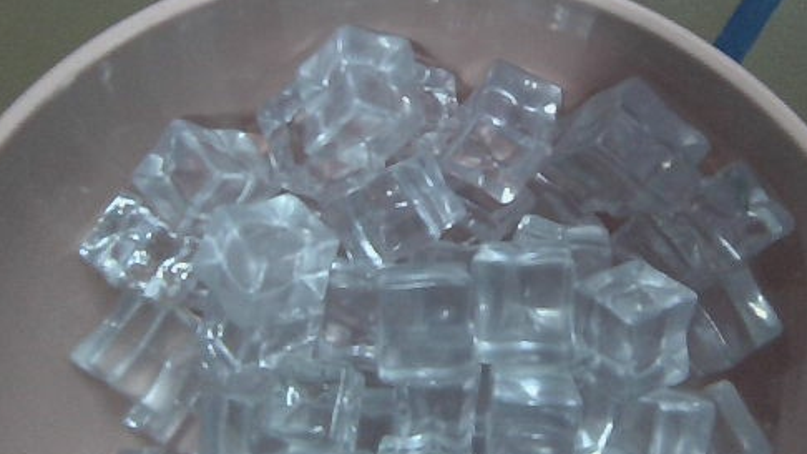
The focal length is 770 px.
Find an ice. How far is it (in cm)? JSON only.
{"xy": [523, 283], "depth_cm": 17.3}
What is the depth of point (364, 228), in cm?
18.4
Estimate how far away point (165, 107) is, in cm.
16.9
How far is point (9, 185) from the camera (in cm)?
14.8
